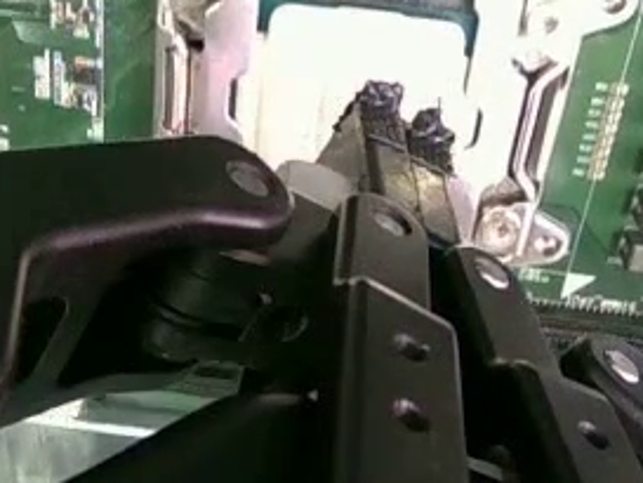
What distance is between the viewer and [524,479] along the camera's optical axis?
0.091 metres

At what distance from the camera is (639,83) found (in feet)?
0.625

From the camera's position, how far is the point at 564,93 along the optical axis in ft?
0.618

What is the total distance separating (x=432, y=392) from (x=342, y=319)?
1.2 centimetres

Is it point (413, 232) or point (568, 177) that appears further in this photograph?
point (568, 177)

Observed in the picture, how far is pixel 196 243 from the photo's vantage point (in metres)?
0.103

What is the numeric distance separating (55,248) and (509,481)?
49 mm

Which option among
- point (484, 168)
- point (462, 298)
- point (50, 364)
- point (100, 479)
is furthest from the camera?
point (484, 168)

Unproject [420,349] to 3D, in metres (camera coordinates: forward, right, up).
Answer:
(0.094, 0.010, -0.011)

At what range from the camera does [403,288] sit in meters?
0.106

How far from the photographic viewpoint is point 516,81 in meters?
0.186

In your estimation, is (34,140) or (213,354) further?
(34,140)

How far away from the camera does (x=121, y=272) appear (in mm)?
97

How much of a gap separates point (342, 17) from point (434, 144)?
3.9cm

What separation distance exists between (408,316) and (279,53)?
0.098m

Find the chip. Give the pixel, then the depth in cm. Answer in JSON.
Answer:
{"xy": [373, 20], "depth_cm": 17.9}

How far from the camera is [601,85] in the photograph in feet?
0.627

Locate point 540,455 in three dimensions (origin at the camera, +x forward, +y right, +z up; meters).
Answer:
(0.090, 0.021, -0.020)
